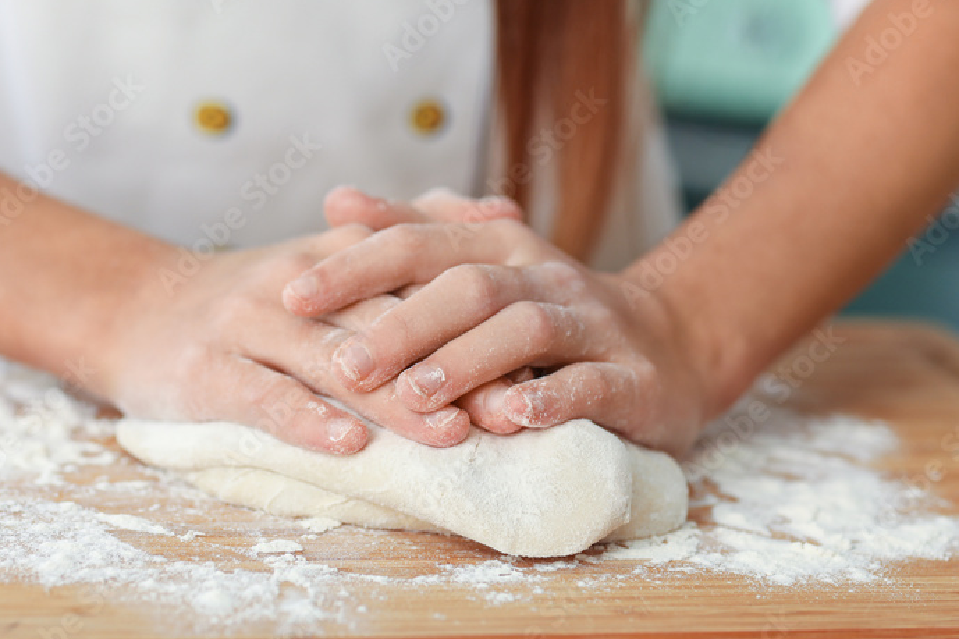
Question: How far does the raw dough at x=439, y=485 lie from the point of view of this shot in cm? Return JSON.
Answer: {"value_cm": 73.4}

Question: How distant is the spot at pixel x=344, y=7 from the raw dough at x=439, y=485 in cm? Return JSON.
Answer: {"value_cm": 33.4}

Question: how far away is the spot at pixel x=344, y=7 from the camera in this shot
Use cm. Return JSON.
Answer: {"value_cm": 98.4}

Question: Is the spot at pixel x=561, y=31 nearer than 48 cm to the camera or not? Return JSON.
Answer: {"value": false}

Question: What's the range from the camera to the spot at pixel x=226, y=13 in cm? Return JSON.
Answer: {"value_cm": 96.6}

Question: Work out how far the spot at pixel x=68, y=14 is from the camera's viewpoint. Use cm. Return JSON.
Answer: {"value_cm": 96.3}

